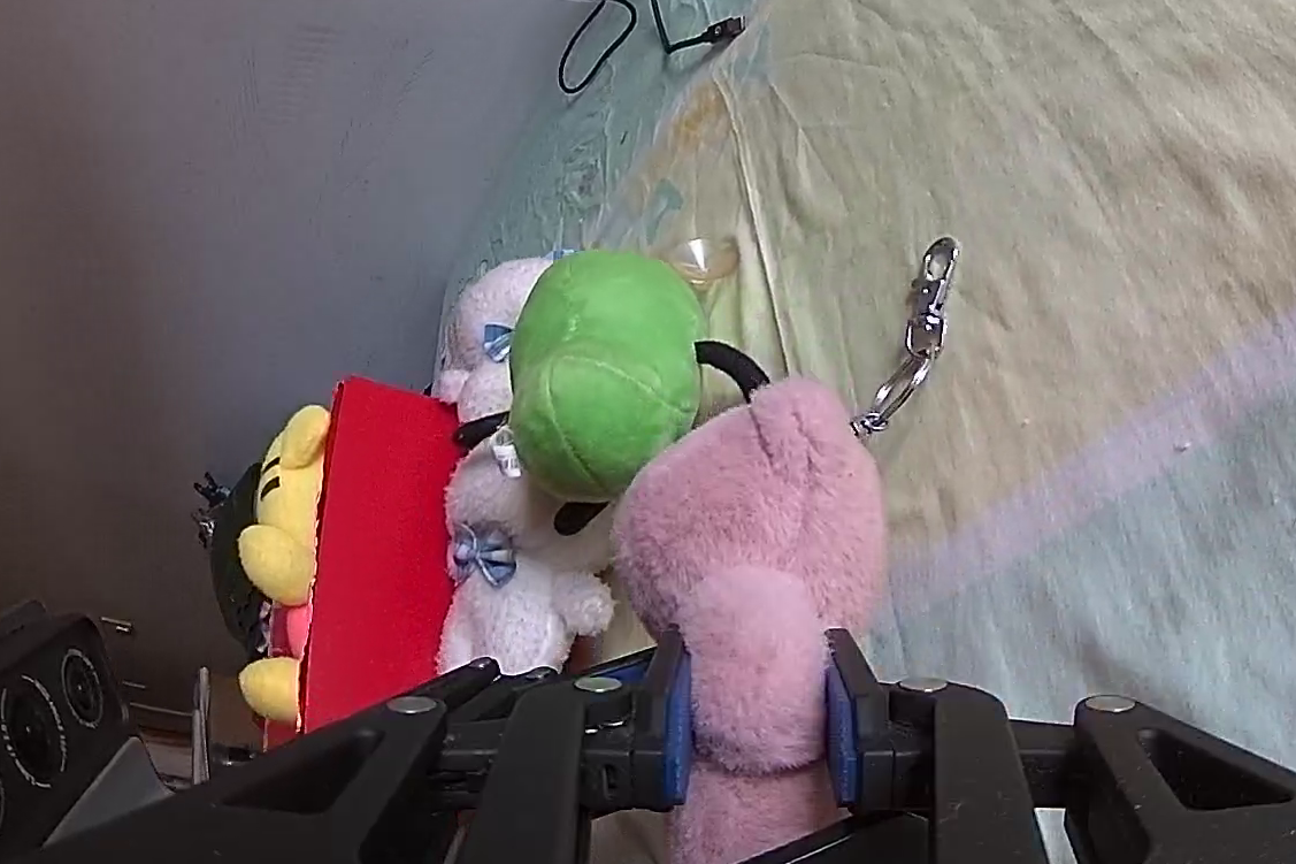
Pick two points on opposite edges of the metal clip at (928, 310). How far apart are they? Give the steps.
Real span: about 6.0 cm
Opposite edges: (877, 432), (958, 242)
Span in pixels = sqrt((958 - 877)^2 + (432 - 242)^2) = 207 px
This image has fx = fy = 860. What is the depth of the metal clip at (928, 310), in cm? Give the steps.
Distance from the camera = focal length * real span / span in pixels = 860 * 6.0 / 207 = 24.9 cm
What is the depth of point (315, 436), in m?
0.376
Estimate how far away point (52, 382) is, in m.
0.924
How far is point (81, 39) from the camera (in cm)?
54.9
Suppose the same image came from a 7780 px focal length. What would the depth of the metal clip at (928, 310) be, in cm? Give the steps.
Distance from the camera = focal length * real span / span in pixels = 7780 * 6.0 / 207 = 225.5 cm
